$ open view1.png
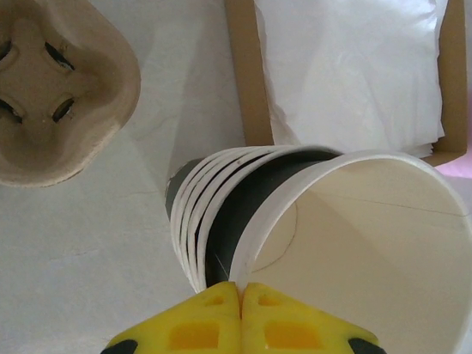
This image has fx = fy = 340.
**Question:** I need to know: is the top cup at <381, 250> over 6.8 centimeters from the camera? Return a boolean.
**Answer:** true

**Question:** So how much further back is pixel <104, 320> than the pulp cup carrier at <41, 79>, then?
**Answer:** roughly 6.8 centimeters

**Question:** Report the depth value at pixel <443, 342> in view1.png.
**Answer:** roughly 11.3 centimeters

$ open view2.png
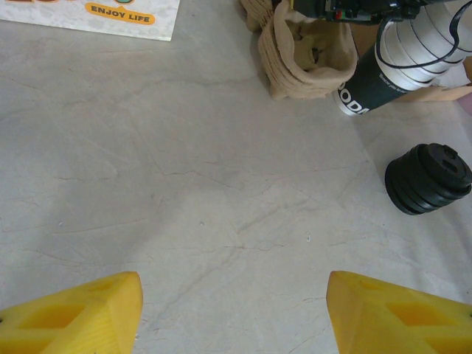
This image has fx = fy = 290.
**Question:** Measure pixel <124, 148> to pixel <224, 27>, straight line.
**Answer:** roughly 22.8 centimeters

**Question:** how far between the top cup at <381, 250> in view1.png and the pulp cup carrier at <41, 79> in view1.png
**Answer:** roughly 22.3 centimeters

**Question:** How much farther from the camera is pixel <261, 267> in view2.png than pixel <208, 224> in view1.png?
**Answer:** 20.0 centimeters

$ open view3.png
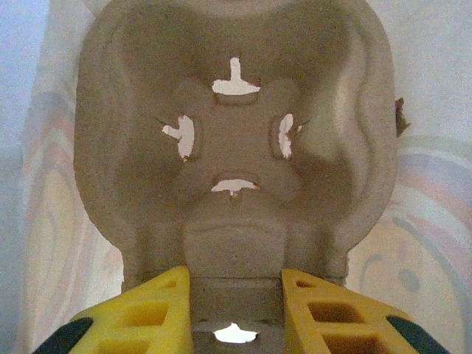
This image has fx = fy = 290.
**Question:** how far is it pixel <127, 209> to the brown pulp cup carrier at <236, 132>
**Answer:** roughly 5.9 centimeters

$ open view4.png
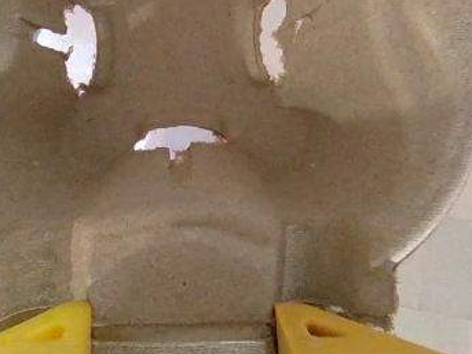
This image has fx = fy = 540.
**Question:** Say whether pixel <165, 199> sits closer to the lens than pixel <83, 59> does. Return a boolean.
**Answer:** true

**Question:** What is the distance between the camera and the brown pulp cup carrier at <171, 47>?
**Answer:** roughly 12.9 centimeters

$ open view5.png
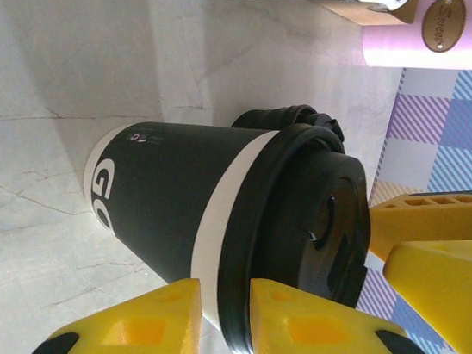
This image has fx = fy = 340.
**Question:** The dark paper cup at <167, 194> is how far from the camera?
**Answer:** roughly 12.2 centimeters

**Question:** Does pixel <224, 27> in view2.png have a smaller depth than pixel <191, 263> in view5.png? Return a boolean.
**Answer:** false

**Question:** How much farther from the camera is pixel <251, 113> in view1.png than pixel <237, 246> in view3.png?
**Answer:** 19.5 centimeters

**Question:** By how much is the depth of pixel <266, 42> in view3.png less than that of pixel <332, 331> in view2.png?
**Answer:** 22.3 centimeters

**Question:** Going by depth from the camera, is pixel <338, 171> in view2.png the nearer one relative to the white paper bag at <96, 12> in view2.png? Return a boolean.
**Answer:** false

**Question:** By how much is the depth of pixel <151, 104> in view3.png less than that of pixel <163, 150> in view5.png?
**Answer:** 2.4 centimeters

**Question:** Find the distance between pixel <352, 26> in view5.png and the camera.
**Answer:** roughly 39.1 centimeters

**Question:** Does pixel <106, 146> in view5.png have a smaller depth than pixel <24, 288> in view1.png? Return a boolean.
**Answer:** true

